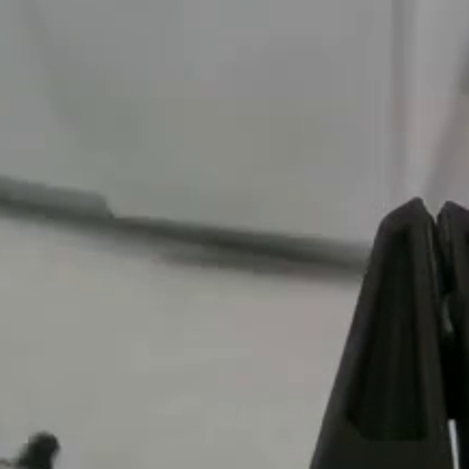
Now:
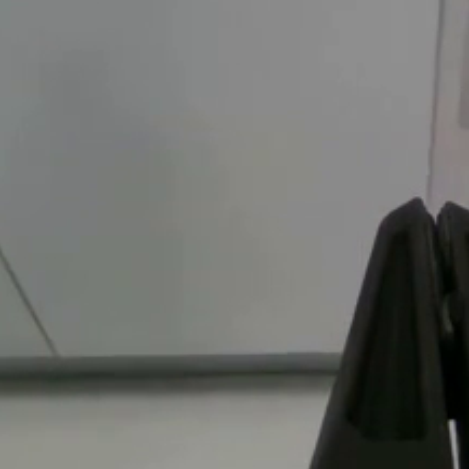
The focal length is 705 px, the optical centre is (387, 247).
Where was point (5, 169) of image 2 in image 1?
[96, 37]
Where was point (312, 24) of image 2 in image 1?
out of view
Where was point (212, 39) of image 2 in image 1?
out of view
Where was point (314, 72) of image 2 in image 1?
out of view
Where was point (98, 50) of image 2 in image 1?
out of view
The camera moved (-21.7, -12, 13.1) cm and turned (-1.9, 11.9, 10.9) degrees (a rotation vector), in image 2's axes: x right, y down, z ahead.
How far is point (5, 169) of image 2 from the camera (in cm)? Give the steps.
Same point in image 1: (96, 37)
Lens distortion: small
With the camera's turn undone = (96, 37) rotated by (1.9, -11.9, -10.9) degrees = (-142, 65)
Disparity in x = -142 - 5 = -147 px
Pixels from centre = -142 - 387 = -529 px
Depth = (focal length * move right - pixels from centre * move ahead) / disparity = (705 * (-21.7) - (-529) * 13.1) / (-147) = (-15298.5 - (-6929.9)) / (-147) = -8368.6 / (-147) = 56.9 cm
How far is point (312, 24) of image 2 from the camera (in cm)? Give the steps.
Same point in image 1: out of view, so can't triangulate
Estimated depth ~ 48.7 cm
